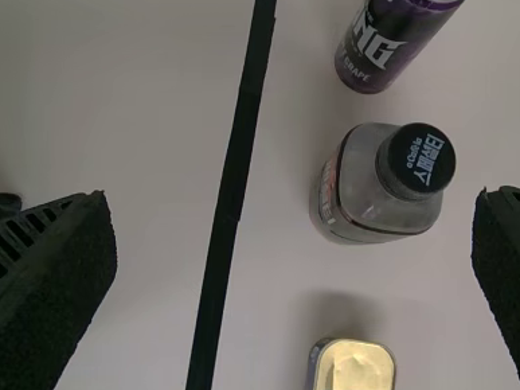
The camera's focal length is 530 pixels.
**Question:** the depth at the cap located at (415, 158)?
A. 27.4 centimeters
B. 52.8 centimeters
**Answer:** A

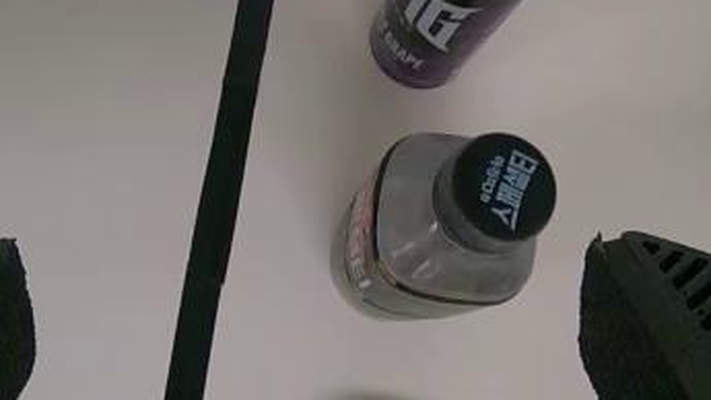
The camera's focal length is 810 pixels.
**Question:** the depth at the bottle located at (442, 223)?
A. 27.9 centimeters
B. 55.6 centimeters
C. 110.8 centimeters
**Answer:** A

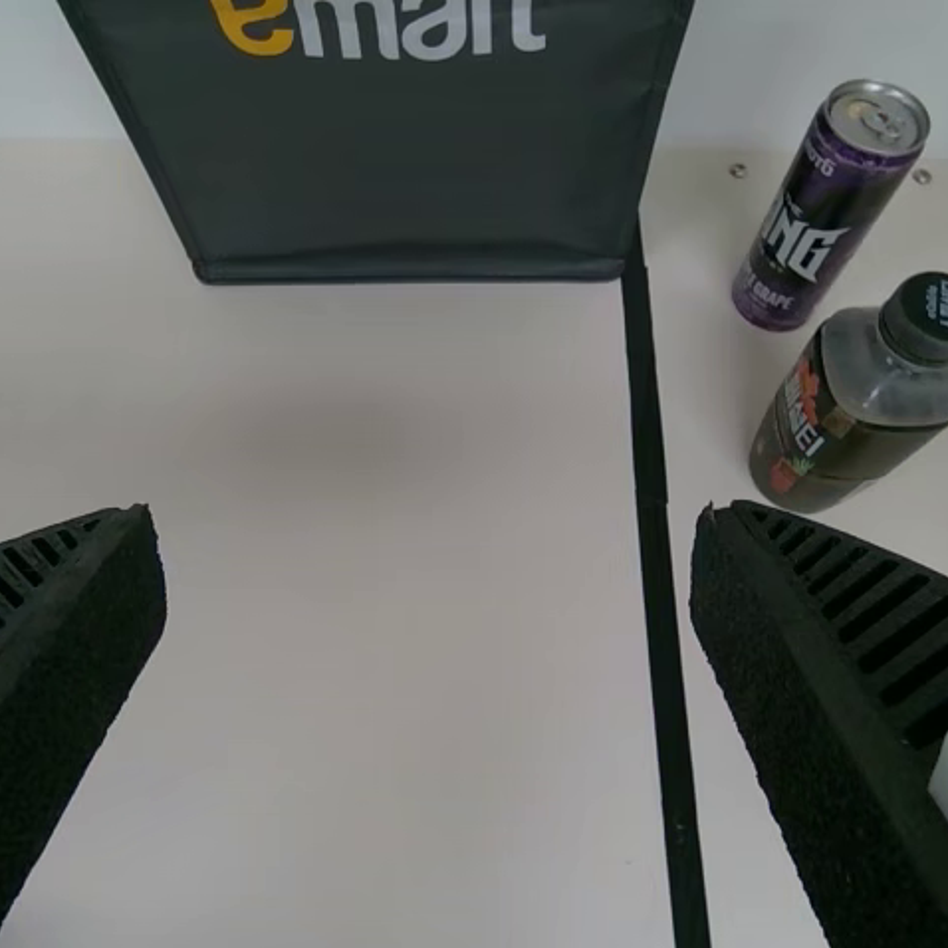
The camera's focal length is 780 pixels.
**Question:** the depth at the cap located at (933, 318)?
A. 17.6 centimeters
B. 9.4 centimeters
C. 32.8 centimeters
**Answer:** C

